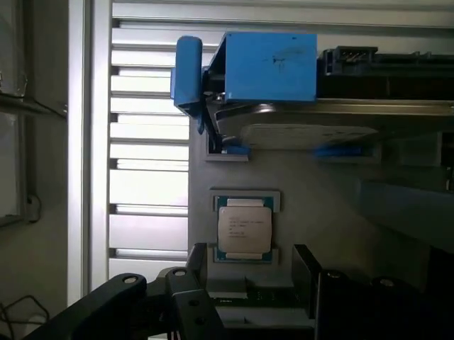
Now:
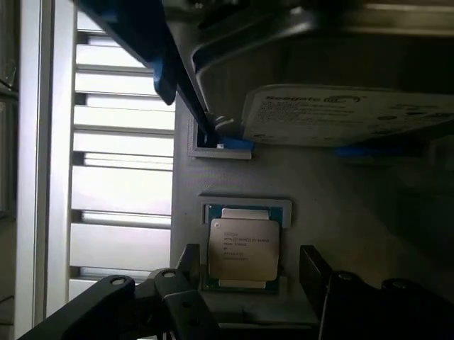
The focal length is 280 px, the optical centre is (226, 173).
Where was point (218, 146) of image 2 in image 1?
[223, 151]
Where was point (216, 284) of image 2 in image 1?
[224, 256]
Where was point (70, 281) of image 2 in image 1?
[110, 260]
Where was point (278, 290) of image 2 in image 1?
[271, 260]
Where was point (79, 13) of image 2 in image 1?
[112, 51]
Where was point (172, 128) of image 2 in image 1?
[187, 138]
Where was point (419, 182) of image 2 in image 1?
[377, 174]
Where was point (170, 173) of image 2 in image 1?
[186, 173]
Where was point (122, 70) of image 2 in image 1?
[146, 94]
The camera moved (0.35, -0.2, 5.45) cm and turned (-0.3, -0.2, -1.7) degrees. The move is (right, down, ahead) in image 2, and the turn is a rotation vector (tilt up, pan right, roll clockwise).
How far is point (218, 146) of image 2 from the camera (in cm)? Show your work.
Match in image 1: (223, 151)
Lens distortion: small
Without the rotation = (223, 151) rotated by (0.3, 0.2, 1.7) degrees = (225, 149)
Disparity in x = 225 − 218 = 7 px, too small to triangulate
Depth ≈ 16.9 cm
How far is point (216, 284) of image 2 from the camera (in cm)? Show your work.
Match in image 1: (224, 256)
Lens distortion: small
Without the rotation = (224, 256) rotated by (0.3, 0.2, 1.7) degrees = (223, 254)
Disparity in y = 254 − 284 = -30 px
Pixels from centre = 254 − 173 = 81 px
Depth = (focal length × move down − pixels from centre × move ahead) / disparity = (280 × (-0.2) − 81 × 5.45) / (-30) = (-56 − 441.45) / (-30) = -497.45 / (-30) = 16.6 cm
